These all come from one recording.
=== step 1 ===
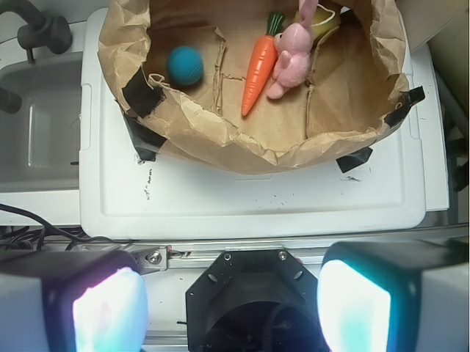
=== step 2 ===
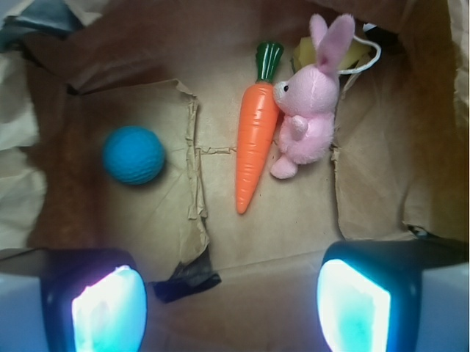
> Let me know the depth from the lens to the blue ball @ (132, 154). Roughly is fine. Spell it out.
Six inches.
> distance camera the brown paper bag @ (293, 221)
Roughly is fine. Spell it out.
Seven inches.
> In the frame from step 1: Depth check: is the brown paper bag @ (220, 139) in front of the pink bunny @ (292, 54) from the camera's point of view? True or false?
True.
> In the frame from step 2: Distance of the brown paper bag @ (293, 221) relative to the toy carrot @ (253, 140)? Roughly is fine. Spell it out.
Three inches.
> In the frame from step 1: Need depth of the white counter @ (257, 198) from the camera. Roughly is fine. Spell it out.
Eleven inches.
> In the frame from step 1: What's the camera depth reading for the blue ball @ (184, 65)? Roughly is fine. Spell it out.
Ten inches.
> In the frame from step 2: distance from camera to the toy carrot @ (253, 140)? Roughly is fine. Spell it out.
Seven inches.
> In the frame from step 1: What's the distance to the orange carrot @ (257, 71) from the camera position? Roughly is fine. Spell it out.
Eleven inches.
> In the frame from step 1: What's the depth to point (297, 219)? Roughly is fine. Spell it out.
Eleven inches.
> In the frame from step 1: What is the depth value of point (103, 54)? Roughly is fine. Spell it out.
Eight inches.
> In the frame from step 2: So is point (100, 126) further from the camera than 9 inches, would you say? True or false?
False.
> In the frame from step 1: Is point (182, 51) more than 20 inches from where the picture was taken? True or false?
False.
